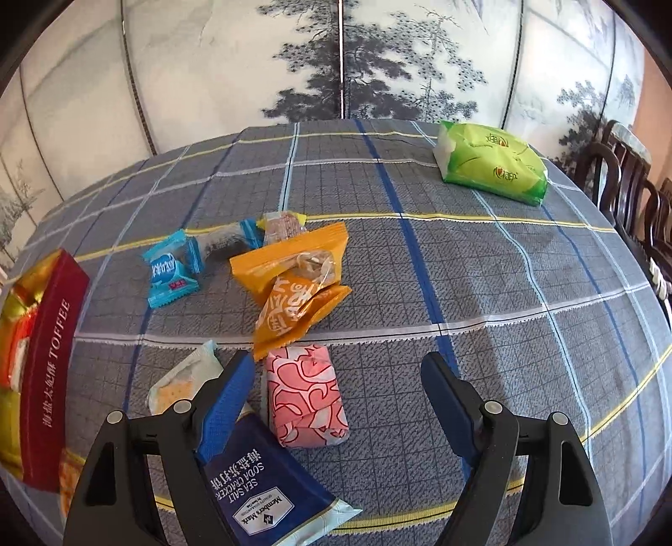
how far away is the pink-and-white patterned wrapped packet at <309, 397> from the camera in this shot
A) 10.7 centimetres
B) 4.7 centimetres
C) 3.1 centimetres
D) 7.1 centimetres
A) 10.7 centimetres
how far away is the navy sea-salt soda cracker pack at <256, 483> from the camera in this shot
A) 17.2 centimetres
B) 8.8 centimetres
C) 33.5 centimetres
B) 8.8 centimetres
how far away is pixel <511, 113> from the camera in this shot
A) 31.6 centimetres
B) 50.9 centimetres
B) 50.9 centimetres
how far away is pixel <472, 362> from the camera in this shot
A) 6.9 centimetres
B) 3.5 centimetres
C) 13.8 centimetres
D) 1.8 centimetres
C) 13.8 centimetres
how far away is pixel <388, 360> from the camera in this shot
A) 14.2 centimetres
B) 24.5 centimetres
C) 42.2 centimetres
A) 14.2 centimetres
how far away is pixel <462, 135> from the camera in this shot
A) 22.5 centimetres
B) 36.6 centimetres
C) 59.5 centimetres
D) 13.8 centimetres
A) 22.5 centimetres
